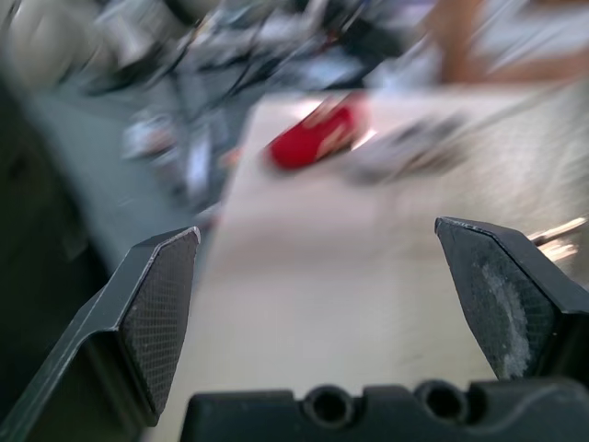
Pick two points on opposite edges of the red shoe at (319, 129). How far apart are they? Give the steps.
True size: about 6.4 cm
Edge pixels: (308, 115), (336, 152)
Size in the image = sqrt((336 - 308)^2 + (152 - 115)^2) = 46 px
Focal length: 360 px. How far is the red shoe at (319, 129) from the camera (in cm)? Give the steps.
Depth = focal length * true size / size in the image = 360 * 6.4 / 46 = 50.1 cm
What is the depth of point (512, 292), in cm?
6.9
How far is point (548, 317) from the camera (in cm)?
6.1
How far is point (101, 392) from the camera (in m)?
0.061
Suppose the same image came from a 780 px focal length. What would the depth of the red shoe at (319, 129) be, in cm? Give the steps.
Depth = focal length * true size / size in the image = 780 * 6.4 / 46 = 108.5 cm
